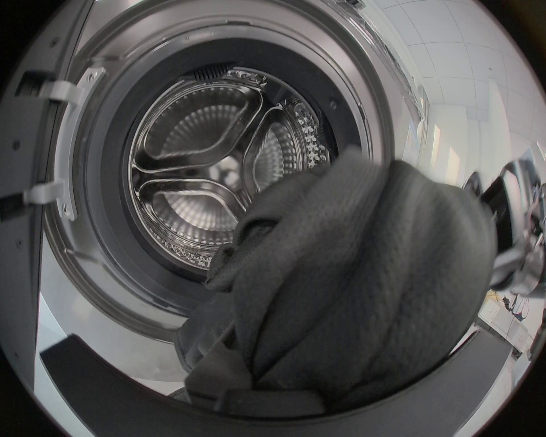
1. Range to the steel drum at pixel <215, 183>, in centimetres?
About 37.1 centimetres from the camera.
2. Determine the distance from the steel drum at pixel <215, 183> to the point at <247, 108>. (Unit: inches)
I'd say 9.0 inches.
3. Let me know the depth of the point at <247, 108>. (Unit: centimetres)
I'd estimate 35.1 centimetres.
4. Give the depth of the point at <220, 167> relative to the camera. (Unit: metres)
Looks like 0.364 metres.
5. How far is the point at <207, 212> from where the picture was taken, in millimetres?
Maybe 405 millimetres.
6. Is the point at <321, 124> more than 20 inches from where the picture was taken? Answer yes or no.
No
